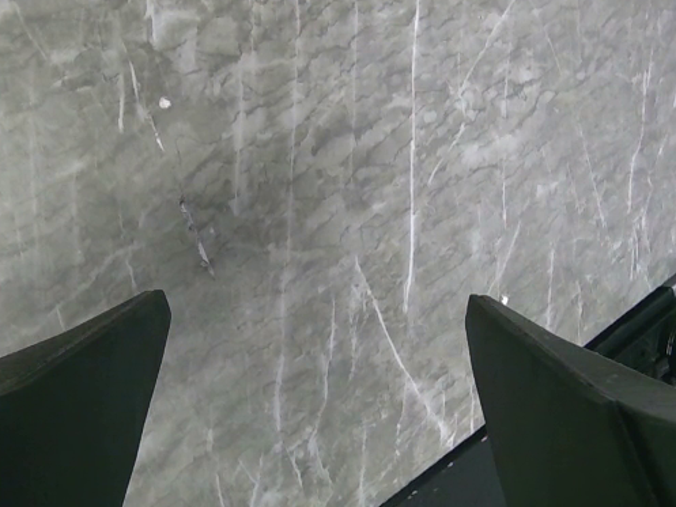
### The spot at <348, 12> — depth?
28 centimetres

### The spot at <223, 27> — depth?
25 centimetres

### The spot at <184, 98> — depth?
24 centimetres

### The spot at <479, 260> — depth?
34 centimetres

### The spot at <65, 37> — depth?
21 centimetres

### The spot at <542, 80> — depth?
36 centimetres

